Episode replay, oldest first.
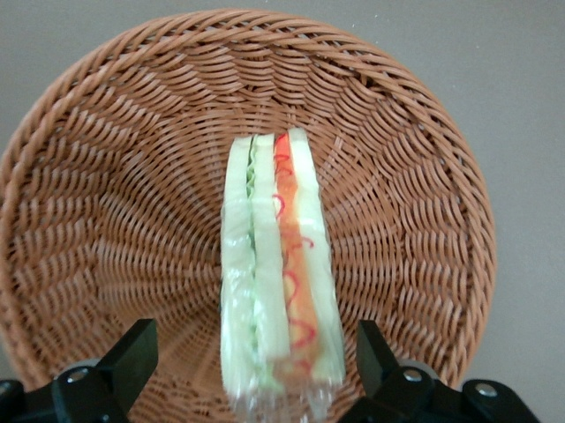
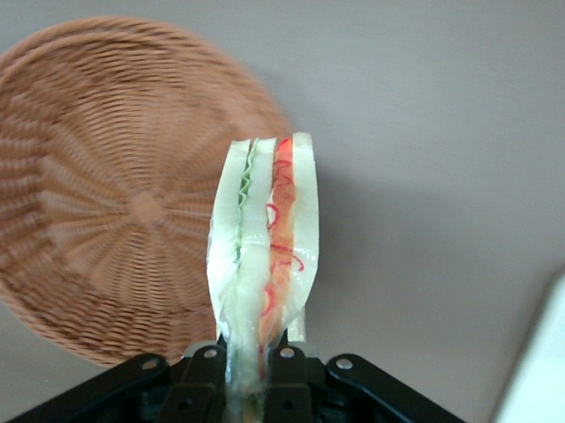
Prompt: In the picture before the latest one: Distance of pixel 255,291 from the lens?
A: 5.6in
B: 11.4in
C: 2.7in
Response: A: 5.6in

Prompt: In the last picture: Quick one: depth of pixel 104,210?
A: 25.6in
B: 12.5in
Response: B: 12.5in

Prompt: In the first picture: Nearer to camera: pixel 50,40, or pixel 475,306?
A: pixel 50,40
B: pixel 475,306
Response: B: pixel 475,306

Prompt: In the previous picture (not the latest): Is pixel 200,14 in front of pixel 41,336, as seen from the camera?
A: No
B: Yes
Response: B: Yes

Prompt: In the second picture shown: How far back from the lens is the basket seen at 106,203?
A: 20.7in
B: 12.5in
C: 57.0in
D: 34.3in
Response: B: 12.5in

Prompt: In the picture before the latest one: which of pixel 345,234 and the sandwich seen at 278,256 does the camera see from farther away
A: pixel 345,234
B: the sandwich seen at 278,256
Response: A: pixel 345,234

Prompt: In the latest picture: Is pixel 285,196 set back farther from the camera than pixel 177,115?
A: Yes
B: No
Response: B: No

